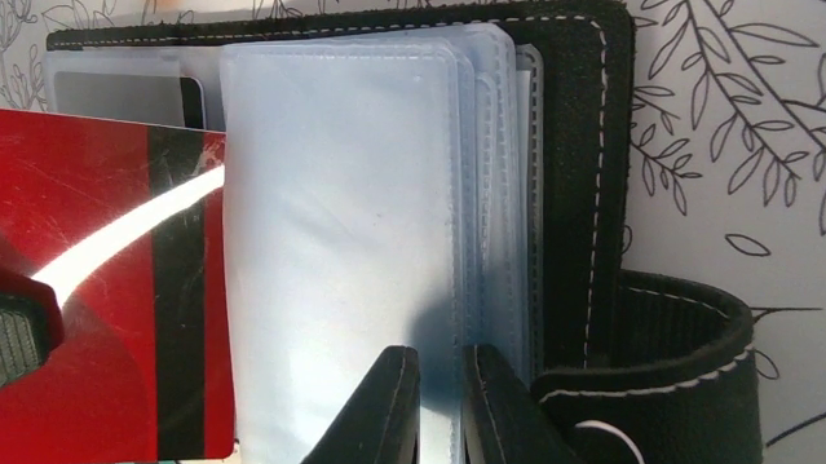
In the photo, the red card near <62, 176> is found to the left of the gripper.
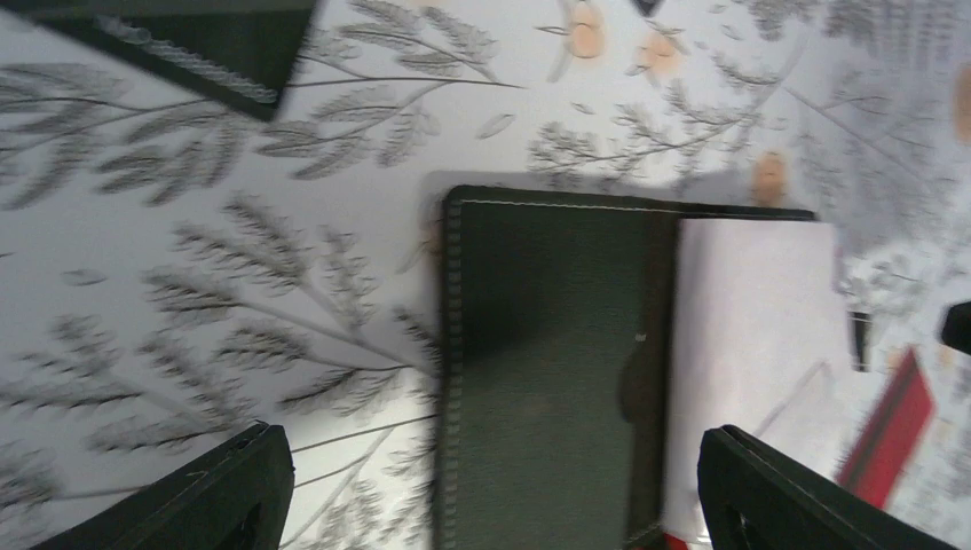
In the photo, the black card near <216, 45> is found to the left of the gripper.
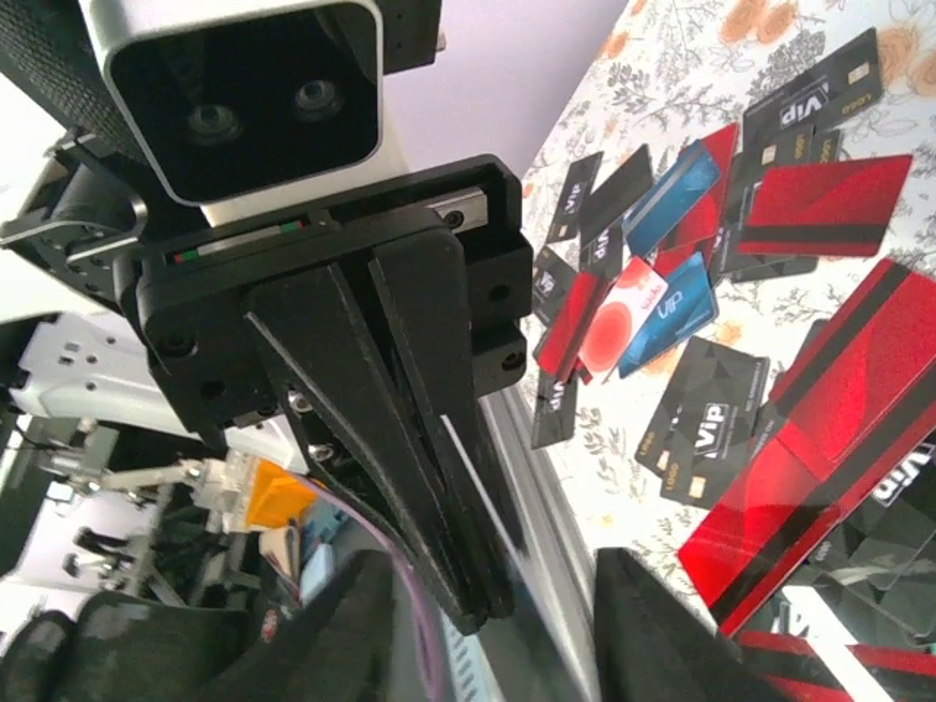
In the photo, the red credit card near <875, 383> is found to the right of the gripper.
